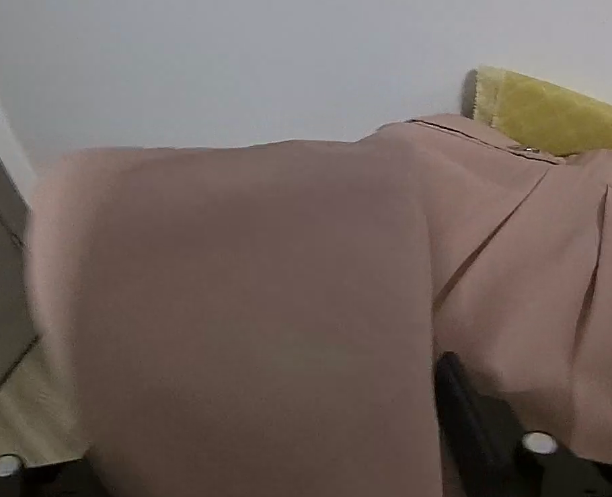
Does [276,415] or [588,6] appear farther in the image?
[588,6]

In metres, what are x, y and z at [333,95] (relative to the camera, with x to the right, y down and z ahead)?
(0.020, -0.114, 0.296)

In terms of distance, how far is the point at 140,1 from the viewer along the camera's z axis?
12.14 inches

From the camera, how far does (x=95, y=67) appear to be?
0.414m

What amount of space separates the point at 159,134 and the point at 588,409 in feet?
1.545

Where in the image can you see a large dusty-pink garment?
(298, 306)

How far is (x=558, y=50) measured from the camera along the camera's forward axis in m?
0.184

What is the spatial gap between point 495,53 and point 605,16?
7.3cm

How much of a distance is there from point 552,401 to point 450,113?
0.611 ft

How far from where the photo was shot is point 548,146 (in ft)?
0.677

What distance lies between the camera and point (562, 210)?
139 millimetres

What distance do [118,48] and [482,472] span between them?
460mm

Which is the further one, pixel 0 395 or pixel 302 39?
pixel 0 395

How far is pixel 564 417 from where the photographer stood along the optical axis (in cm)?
8.9

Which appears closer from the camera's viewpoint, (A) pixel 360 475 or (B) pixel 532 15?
(A) pixel 360 475

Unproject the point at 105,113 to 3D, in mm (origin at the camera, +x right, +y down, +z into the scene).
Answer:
(-261, -175, 474)

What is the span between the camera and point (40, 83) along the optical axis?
0.500 meters

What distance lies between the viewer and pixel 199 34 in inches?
12.24
